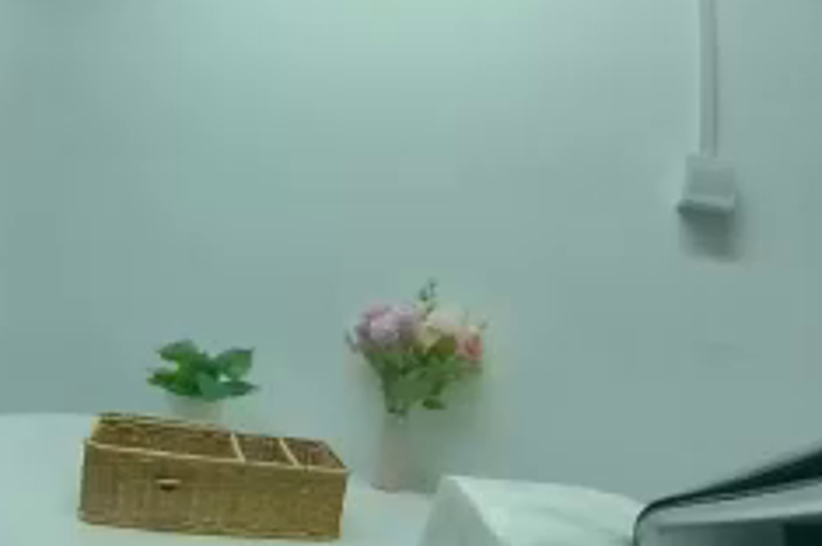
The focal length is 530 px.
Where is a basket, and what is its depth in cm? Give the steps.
Location: (211, 477)
Opposite edges: (78, 465), (342, 497)
Apparent size = √((342 − 78)² + (497 − 465)²) = 266 px
Physical size ≈ 30.7 cm
Depth = focal length × physical size / apparent size = 530 × 30.7 / 266 = 61.2 cm
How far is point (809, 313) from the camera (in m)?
0.719
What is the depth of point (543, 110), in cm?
88.1
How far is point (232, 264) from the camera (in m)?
1.071
